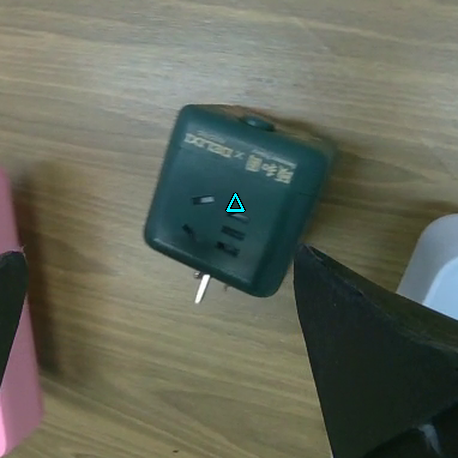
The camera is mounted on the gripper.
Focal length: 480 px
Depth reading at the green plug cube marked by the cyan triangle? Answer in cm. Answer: roughly 16.4 cm
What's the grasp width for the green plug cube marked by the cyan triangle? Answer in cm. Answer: roughly 5.5 cm
